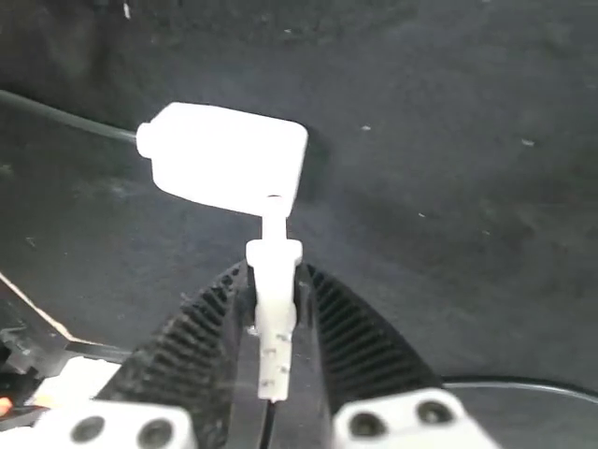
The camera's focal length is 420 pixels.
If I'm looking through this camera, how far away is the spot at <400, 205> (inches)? approx. 6.2 inches
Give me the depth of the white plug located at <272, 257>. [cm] approx. 12.4 centimeters
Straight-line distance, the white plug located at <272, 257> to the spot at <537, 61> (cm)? approx. 9.6 centimeters
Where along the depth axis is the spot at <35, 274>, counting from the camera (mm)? approx. 212 millimeters
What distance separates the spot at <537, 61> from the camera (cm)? approx. 12.3 centimeters
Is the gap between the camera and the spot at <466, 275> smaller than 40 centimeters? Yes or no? yes
